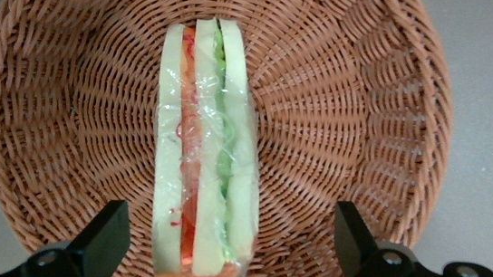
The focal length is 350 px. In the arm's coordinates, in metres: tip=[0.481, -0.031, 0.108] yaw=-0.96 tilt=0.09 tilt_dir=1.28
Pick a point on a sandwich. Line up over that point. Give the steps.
Sandwich: pixel (206, 153)
Spot straight below the gripper: (234, 207)
Gap right in the image ≈ -0.014 m
Gap up in the image ≈ 0.023 m
Image right, in the arm's axes = (cos(yaw), sin(yaw)) = (cos(-0.96), sin(-0.96)) = (0.574, -0.819)
Image up, in the arm's axes = (-sin(yaw), cos(yaw)) = (0.819, 0.574)
Move = gap right × image right + gap up × image up = -0.014 × (0.574, -0.819) + 0.023 × (0.819, 0.574) = (0.011, 0.025) m
Goal = tip + move = (0.481, -0.031) + (0.011, 0.025) = (0.492, -0.006) m
Length of the move = √(0.011² + 0.025²) = 0.027 m
Already lined up (within 0.02 m)? 0.027 ≥ 0.02, so no
